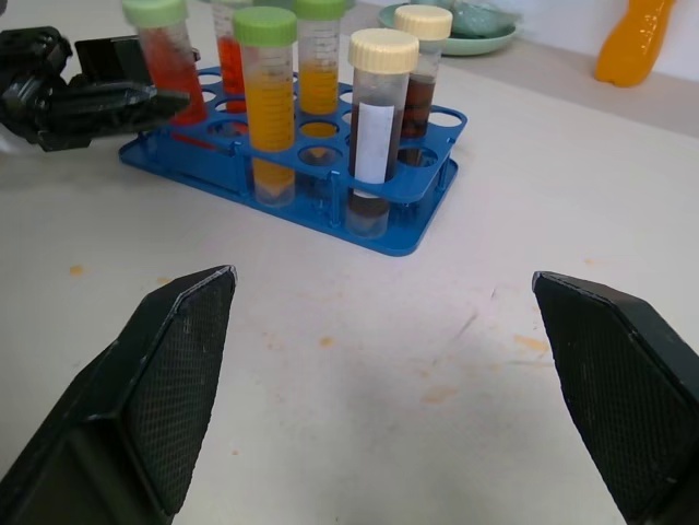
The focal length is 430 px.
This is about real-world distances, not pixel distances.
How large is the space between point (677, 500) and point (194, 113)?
30.1 cm

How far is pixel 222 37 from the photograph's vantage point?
0.998 ft

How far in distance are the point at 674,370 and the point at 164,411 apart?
0.075m

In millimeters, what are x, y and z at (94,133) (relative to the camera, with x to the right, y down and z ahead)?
(-155, -78, 263)

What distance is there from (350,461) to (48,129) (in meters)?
0.253

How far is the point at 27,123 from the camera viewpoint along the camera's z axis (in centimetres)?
25.1

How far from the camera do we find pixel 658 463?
6.2 cm

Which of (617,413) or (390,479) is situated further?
(390,479)

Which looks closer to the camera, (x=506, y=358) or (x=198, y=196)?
(x=506, y=358)

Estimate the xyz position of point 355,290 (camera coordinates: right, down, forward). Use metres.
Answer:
(0.006, 0.017, 0.246)

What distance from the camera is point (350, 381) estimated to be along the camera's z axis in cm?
20.4

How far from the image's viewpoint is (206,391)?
0.266 ft

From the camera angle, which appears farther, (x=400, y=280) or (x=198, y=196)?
(x=198, y=196)

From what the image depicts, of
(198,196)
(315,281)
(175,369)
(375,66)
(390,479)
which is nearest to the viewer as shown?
(175,369)

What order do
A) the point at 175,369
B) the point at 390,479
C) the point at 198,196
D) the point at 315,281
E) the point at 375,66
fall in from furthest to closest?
the point at 198,196, the point at 315,281, the point at 375,66, the point at 390,479, the point at 175,369

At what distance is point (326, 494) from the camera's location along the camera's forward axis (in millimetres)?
167

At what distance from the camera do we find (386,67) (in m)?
0.202

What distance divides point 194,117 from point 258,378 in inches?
7.27

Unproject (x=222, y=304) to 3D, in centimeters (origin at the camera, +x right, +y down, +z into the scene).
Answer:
(-2.6, 0.9, 9.2)

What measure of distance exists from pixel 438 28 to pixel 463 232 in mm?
125

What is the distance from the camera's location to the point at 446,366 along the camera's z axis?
8.36 inches

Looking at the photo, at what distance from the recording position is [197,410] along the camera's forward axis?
0.249ft
